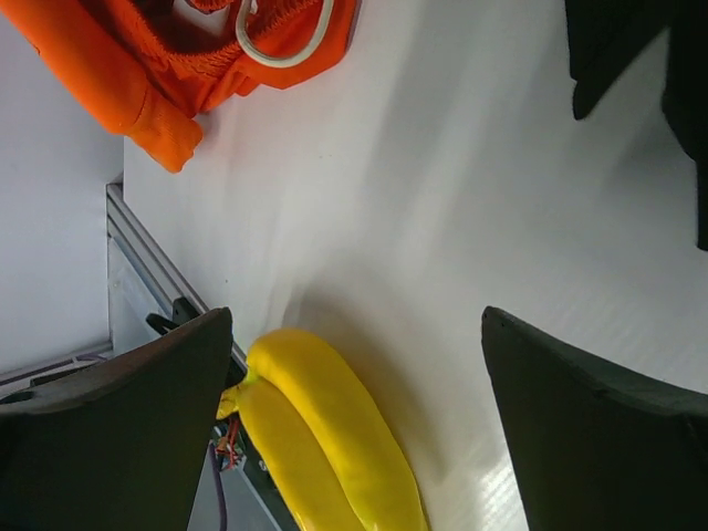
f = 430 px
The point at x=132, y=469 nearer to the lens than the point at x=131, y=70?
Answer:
Yes.
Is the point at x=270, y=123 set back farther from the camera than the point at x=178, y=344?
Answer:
Yes.
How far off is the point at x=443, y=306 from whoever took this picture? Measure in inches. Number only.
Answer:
8.6
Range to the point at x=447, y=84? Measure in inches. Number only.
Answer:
7.6
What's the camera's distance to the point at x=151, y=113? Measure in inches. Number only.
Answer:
11.7
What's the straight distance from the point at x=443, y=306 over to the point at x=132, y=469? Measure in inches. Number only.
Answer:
6.4
